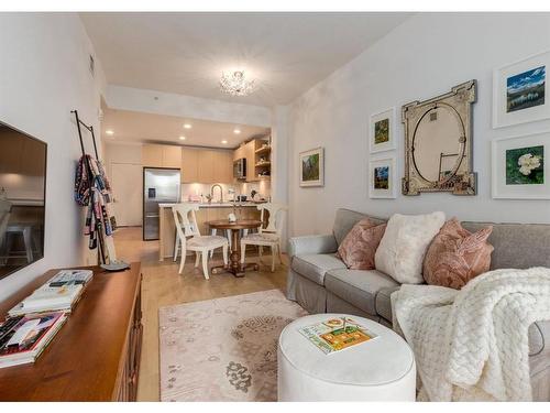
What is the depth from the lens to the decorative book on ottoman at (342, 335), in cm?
122.9
